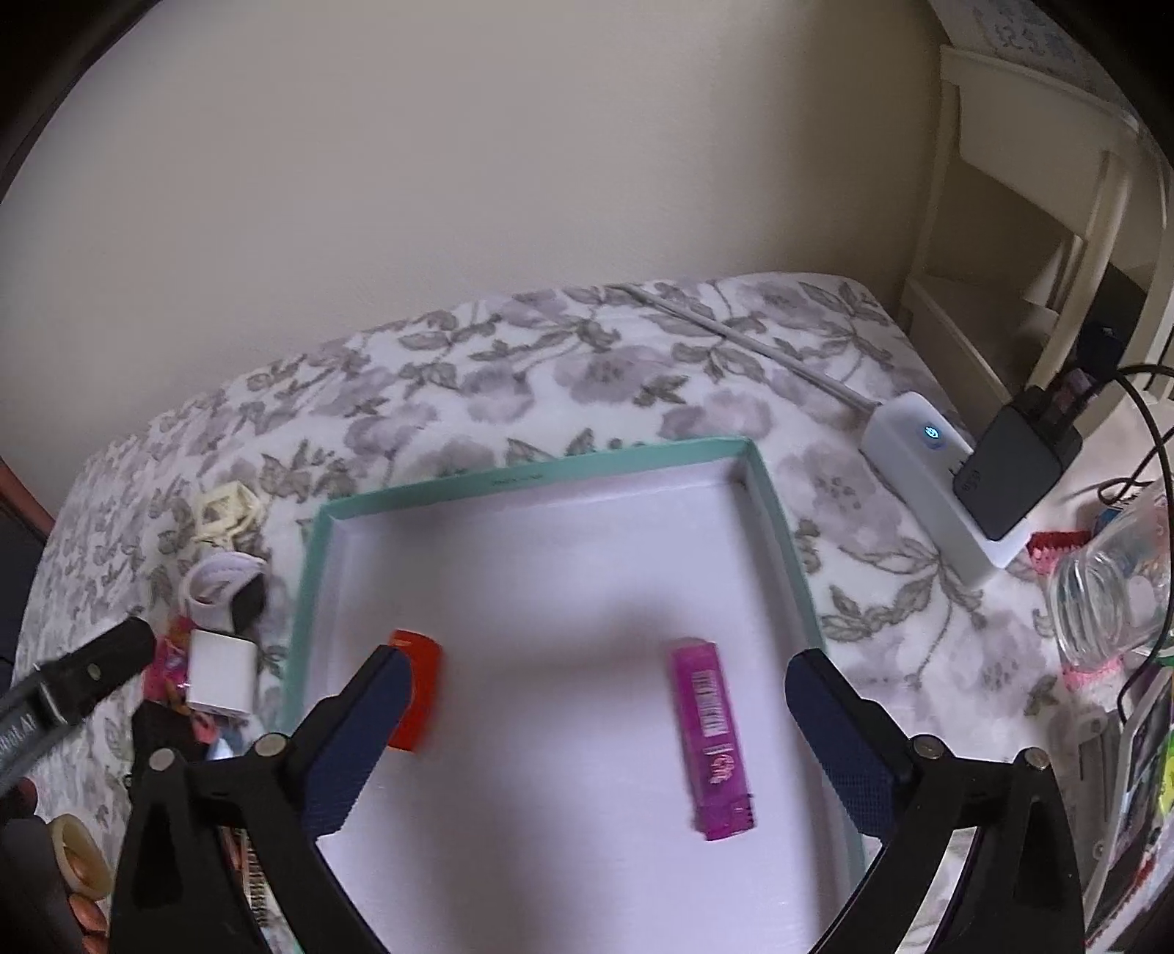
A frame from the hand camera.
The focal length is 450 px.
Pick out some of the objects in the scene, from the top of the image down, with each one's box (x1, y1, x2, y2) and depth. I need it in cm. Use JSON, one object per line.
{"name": "white power strip", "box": [861, 392, 1030, 586], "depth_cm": 19.7}
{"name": "white tray", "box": [285, 439, 862, 954], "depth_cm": 15.4}
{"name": "orange plastic object", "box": [387, 630, 443, 751], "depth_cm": 17.8}
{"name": "purple snack bar", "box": [671, 641, 754, 840], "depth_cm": 14.6}

